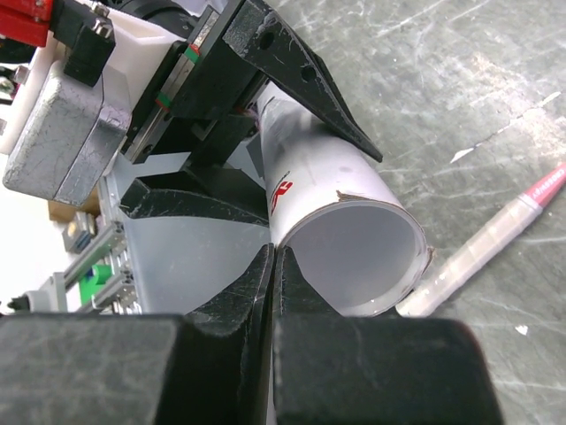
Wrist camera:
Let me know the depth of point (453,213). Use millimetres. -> 363 millimetres
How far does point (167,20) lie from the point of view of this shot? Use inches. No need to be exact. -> 7 inches
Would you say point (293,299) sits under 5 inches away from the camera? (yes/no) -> Yes
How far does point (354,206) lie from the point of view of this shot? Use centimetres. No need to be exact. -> 14 centimetres
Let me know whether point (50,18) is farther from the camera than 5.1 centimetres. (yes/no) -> Yes
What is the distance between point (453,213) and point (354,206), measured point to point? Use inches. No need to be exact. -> 10 inches
